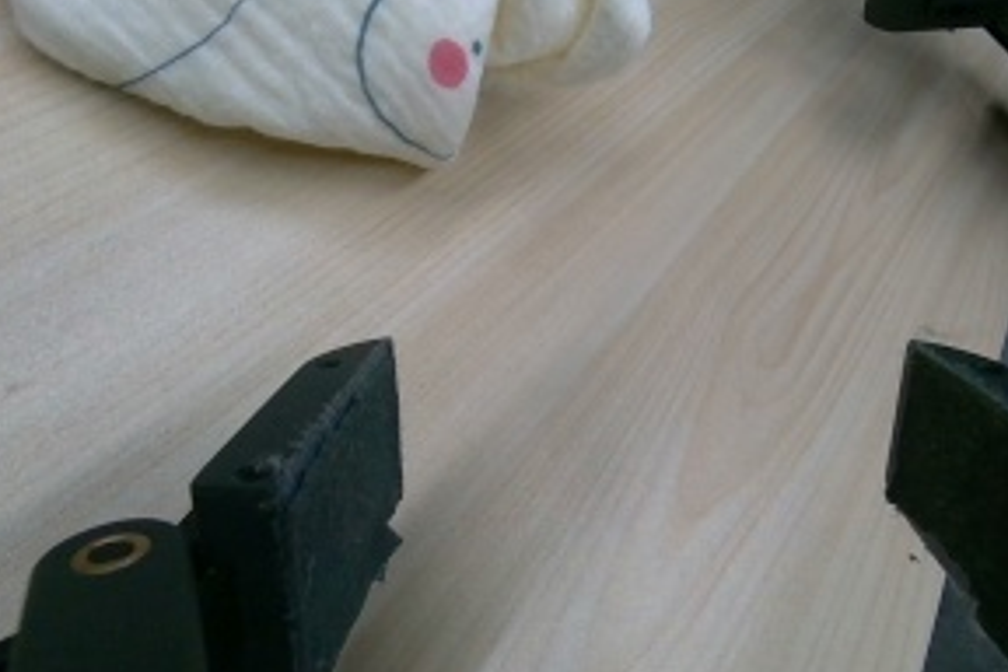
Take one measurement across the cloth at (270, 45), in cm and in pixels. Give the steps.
Actual size ≈ 11.5 cm
Endpoints: (29, 45), (645, 45)
Size in the image = 645 - 29 = 616 px
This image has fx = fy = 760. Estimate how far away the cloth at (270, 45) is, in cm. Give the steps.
Depth = focal length · actual size / size in the image = 760 · 11.5 / 616 = 14.2 cm
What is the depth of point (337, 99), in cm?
14.1
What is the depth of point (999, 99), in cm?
36.8
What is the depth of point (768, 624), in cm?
16.4
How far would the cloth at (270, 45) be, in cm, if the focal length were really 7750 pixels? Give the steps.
Depth = focal length · actual size / size in the image = 7750 · 11.5 / 616 = 144.7 cm
